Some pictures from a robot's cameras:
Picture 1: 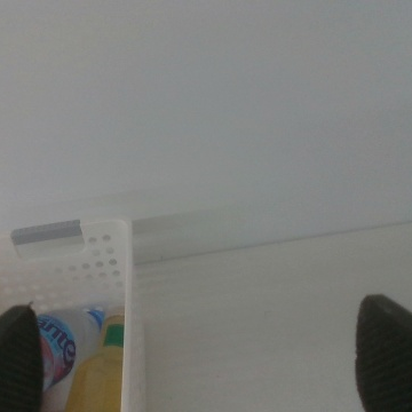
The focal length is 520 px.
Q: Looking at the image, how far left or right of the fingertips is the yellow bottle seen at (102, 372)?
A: 82 mm to the left
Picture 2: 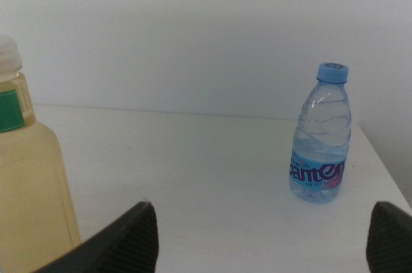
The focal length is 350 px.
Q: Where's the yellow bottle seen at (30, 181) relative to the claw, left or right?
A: left
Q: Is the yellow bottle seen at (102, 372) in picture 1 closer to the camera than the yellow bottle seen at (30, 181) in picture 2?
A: no
